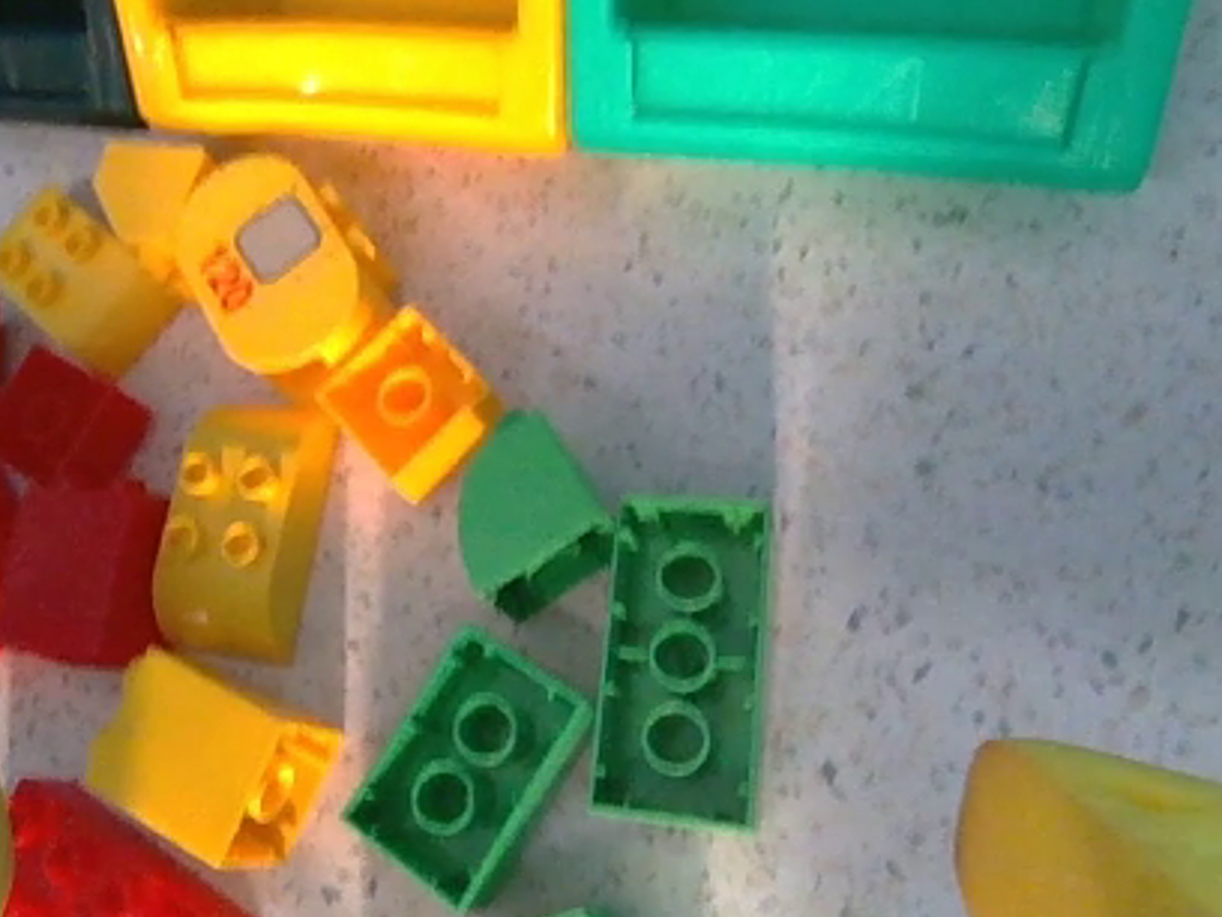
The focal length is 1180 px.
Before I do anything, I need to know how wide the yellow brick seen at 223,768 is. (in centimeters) Roughly 3cm.
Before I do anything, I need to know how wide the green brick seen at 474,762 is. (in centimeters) Roughly 3cm.
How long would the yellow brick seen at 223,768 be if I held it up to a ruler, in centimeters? My estimate is 5cm.
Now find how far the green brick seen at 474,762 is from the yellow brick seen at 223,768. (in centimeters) 5cm or so.
